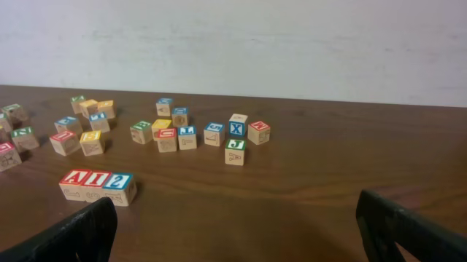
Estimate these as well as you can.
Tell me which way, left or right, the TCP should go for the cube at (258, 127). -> right
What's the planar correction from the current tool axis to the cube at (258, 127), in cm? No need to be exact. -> right by 5 centimeters and down by 10 centimeters
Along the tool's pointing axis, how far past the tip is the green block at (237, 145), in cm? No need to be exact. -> around 26 centimeters
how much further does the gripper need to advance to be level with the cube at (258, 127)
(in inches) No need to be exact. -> around 12 inches
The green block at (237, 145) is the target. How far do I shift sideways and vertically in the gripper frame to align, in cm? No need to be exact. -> right by 1 centimeter, down by 11 centimeters
